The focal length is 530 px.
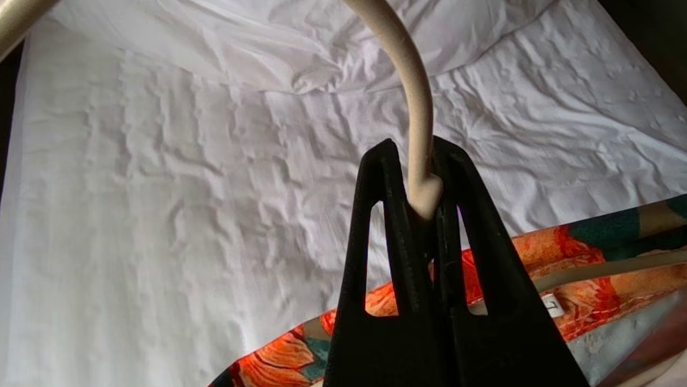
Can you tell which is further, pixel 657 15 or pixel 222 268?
pixel 657 15

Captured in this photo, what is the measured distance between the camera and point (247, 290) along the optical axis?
2.552 feet

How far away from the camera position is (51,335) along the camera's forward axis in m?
0.758

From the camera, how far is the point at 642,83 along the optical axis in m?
0.938

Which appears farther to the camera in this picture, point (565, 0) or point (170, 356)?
point (565, 0)

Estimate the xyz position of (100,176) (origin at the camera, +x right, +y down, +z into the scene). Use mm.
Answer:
(-414, -30, 912)

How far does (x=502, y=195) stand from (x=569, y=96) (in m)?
0.255

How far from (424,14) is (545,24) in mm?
302

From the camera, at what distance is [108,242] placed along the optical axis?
2.751 ft

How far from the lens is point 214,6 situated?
3.044 ft

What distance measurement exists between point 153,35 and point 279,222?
464 millimetres

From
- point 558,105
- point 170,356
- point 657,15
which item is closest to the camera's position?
point 170,356

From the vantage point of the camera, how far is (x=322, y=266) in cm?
79.2

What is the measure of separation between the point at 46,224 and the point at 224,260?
307mm

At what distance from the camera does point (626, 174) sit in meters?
0.828

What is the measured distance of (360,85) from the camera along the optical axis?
3.186 ft

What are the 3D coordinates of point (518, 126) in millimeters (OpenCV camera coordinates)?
(301, -116, 902)

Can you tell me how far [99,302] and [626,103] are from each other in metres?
0.921

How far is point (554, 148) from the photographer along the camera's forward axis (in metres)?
0.869

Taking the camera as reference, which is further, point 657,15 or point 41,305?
point 657,15

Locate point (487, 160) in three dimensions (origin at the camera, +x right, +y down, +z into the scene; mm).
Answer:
(237, -56, 867)

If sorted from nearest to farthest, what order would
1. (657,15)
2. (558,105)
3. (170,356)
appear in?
(170,356), (558,105), (657,15)

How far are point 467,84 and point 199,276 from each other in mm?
580
